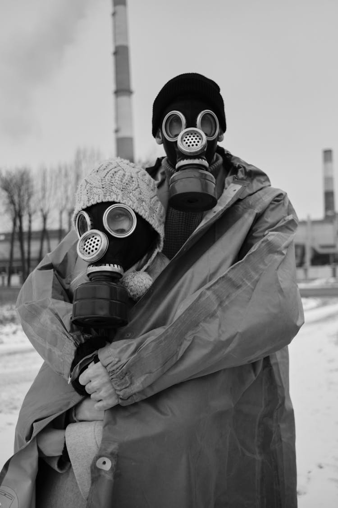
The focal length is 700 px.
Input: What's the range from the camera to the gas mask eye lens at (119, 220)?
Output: The depth is 57in.
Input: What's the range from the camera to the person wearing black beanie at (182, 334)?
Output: The depth is 53in.
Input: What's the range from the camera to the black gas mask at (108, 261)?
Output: The depth is 56in.
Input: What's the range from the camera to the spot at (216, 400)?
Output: The depth is 54in.
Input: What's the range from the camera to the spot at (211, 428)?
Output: The depth is 54in.
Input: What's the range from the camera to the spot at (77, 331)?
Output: The depth is 58in.
